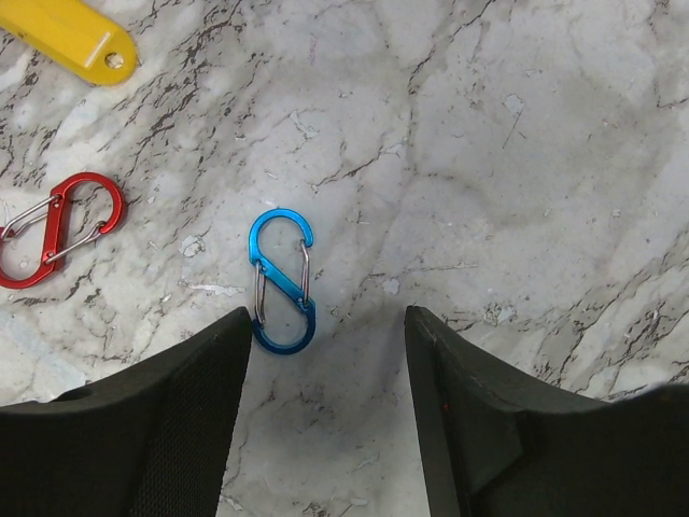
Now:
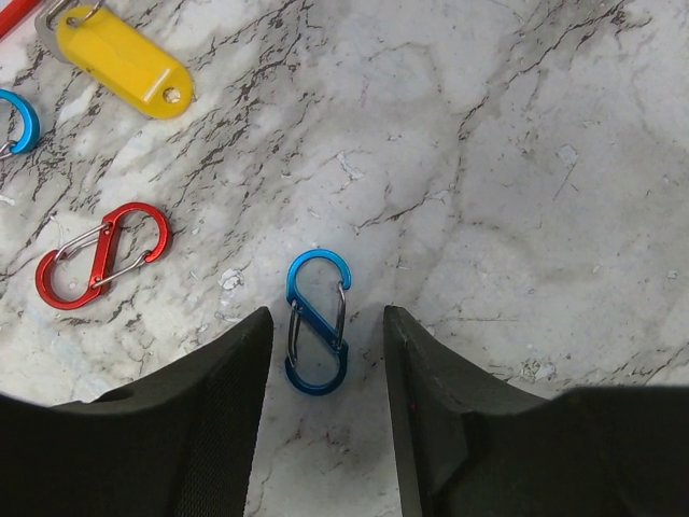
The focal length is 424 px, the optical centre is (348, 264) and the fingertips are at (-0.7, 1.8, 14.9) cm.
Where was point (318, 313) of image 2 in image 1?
[283, 273]
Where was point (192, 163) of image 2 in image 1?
[141, 130]
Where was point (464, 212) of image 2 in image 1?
[419, 165]
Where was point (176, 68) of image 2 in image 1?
[116, 32]
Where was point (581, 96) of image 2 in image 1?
[522, 46]
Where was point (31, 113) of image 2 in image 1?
out of view
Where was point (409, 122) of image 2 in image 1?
[359, 78]
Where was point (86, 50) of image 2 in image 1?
[18, 14]
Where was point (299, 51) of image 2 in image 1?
[244, 11]
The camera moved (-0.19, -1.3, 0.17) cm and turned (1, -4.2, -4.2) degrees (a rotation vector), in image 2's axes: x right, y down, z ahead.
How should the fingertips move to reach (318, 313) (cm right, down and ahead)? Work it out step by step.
Same point in image 1: (283, 273)
Lens distortion: small
Corrected for the turn = (283, 273) rotated by (-1, 4.2, 4.2) degrees = (314, 277)
Parallax in y = 277 − 313 = -36 px
Pixels from centre = 277 − 264 = 13 px
Depth = (focal length × move down − pixels from centre × move ahead) ÷ parallax = (424 × (-1.3) − 13 × 0.17) ÷ (-36) = (-551.2 − 2.21) ÷ (-36) = -553.41 ÷ (-36) = 15.4 cm
Right of the camera = (x − centre x) × depth ÷ focal length = (318 − 348) × 15.4 ÷ 424 = -1.1 cm
Down from the camera = (y − centre y) × depth ÷ focal length = (313 − 264) × 15.4 ÷ 424 = 1.8 cm
From the fingertips = (right, down, depth) − fingertips = (-1.1, 1.8, 15.4) − (-0.7, 1.8, 14.9) = (-0.4, 0.0, 0.5) cm
Between the fingers? yes
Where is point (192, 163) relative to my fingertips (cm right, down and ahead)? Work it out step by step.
Same point in image 1: (141, 130)
Lens distortion: small
Corrected for the turn = (141, 130) rotated by (-1, 4.2, 4.2) degrees = (189, 129)
Parallax in y = 129 − 163 = -34 px
Pixels from centre = 129 − 264 = -135 px
Depth = (focal length × move down − pixels from centre × move ahead) ÷ parallax = (424 × (-1.3) − (-135) × 0.17) ÷ (-34) = (-551.2 − (-22.95)) ÷ (-34) = -528.25 ÷ (-34) = 15.5 cm
Right of the camera = (x − centre x) × depth ÷ focal length = (192 − 348) × 15.5 ÷ 424 = -5.7 cm
Down from the camera = (y − centre y) × depth ÷ focal length = (163 − 264) × 15.5 ÷ 424 = -3.7 cm
From the fingertips = (right, down, depth) − fingertips = (-5.7, -3.7, 15.5) − (-0.7, 1.8, 14.9) = (-5.0, -5.5, 0.6) cm
Between the fingers? no
